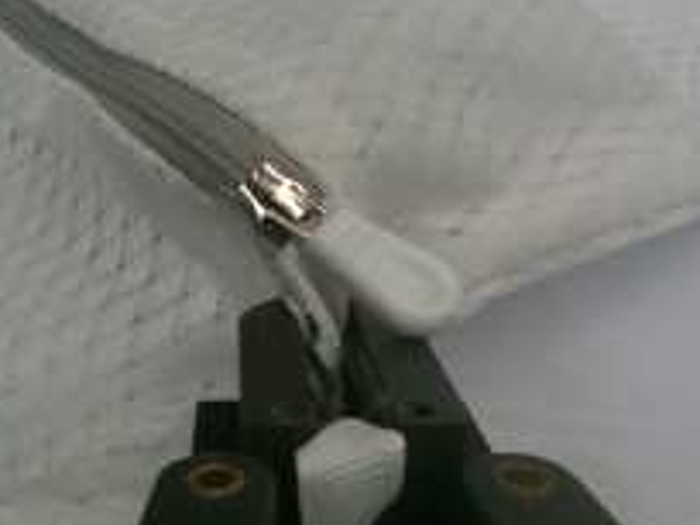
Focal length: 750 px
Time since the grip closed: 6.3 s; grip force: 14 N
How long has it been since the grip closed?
6.3 s
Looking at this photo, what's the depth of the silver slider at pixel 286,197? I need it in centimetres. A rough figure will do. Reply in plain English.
I'd estimate 10 centimeters.
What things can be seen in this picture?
A white textured fabric item with a grey zipper and pull tab, and a black gripper holding a bit of fabric.
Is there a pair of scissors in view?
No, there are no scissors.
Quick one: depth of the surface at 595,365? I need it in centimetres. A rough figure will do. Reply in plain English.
I'd say 15 centimeters.
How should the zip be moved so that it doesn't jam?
Pull the tab gently along the track.
